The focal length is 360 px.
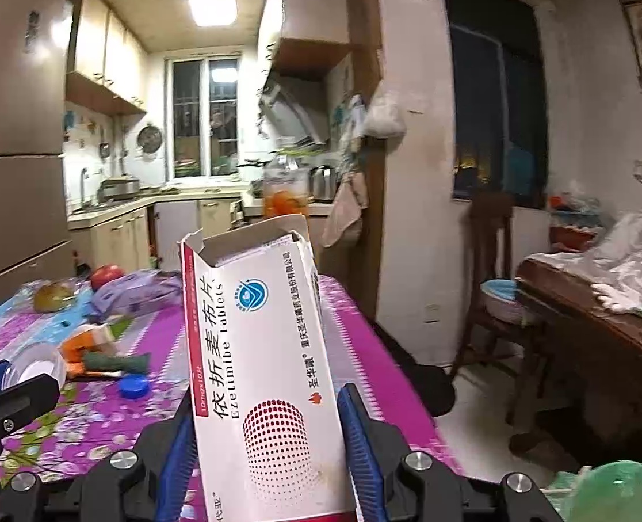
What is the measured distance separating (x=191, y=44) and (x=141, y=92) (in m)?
0.728

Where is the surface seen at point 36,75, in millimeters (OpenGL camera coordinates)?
(-926, 690, -792)

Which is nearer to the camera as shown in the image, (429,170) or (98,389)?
(98,389)

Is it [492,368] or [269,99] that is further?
[269,99]

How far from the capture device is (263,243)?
142 millimetres

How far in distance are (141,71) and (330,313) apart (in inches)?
129.10

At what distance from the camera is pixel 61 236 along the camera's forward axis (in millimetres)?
1072

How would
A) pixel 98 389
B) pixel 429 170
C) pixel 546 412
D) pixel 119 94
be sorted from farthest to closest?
pixel 119 94 → pixel 429 170 → pixel 546 412 → pixel 98 389

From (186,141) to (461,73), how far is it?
2.798m

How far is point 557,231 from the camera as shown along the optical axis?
5.597 feet

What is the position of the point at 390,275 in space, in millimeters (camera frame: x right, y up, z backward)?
(325, -65, -1618)

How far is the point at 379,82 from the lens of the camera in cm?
138.2

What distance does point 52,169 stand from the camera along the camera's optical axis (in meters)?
0.979

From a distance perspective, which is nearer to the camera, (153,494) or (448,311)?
(153,494)

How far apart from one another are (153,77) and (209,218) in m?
1.668

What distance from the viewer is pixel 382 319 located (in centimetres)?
167.0

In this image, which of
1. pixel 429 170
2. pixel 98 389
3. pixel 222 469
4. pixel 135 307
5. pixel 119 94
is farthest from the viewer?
pixel 119 94

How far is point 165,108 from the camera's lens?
314.8 centimetres

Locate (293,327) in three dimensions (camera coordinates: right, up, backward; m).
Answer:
(-0.009, -0.022, -0.116)

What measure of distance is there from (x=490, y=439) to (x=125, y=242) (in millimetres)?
2316

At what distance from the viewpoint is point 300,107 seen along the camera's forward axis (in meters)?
2.228

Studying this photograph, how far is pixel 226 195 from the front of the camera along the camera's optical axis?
302.7cm

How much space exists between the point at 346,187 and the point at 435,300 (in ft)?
2.320
